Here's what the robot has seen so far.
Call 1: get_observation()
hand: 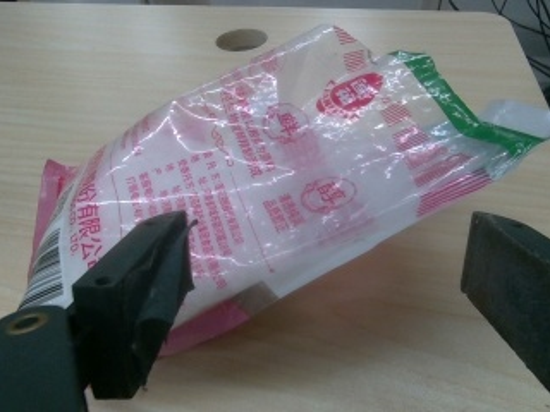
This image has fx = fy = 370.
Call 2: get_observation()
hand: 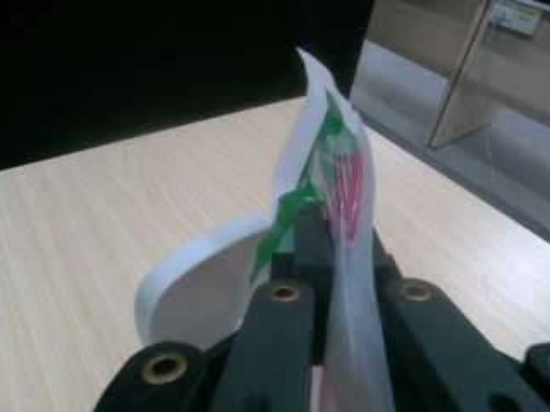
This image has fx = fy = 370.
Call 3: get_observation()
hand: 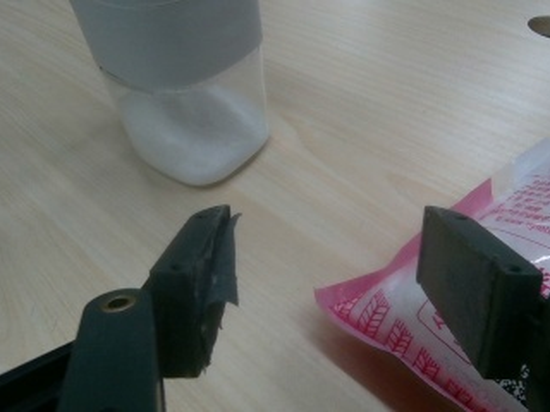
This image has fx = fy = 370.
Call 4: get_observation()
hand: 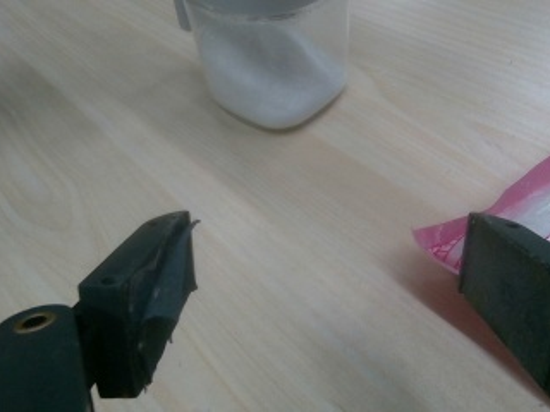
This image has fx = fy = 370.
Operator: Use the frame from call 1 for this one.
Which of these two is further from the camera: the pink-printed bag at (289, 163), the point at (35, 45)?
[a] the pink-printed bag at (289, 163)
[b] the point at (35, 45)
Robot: b
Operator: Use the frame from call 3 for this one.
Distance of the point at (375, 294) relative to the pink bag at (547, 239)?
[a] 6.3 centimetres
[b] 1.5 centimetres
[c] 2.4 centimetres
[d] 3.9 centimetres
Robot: a
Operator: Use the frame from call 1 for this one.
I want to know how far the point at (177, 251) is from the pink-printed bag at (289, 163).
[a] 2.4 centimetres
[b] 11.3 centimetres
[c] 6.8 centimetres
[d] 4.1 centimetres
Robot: c
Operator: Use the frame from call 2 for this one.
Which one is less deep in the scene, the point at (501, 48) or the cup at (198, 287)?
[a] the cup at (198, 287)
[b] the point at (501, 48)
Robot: a
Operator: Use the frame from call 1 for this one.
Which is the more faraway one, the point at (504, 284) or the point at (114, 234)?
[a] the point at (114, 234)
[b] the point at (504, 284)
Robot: a
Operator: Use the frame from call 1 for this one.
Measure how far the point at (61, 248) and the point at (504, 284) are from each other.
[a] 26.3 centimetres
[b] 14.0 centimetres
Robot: b
